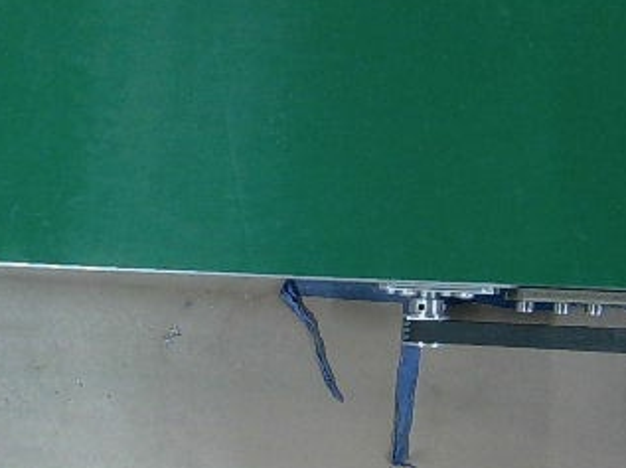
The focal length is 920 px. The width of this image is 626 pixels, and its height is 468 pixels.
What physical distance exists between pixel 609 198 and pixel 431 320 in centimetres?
8.9

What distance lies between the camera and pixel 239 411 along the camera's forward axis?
0.450 metres

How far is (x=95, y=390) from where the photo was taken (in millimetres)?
450

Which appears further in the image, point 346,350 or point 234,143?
point 346,350

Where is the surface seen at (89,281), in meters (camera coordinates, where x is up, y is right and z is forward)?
(-0.024, -0.112, 0.455)

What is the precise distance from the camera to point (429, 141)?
38.8 cm

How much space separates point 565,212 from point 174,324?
193 millimetres

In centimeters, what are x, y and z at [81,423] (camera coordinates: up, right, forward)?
(-9.5, -11.6, 44.9)

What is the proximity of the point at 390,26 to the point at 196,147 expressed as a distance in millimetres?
95

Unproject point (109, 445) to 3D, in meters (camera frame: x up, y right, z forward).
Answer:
(-0.105, -0.102, 0.448)

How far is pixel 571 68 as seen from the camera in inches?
15.40

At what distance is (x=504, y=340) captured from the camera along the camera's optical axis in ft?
1.292

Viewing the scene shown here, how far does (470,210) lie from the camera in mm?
385

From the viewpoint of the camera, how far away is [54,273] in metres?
0.455

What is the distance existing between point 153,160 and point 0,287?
0.415 ft

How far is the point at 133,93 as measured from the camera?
388mm

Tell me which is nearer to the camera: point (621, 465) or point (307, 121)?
point (307, 121)

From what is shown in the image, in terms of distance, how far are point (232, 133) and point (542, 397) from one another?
201 mm

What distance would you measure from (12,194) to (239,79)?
107 millimetres

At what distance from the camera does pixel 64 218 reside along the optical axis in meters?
0.382
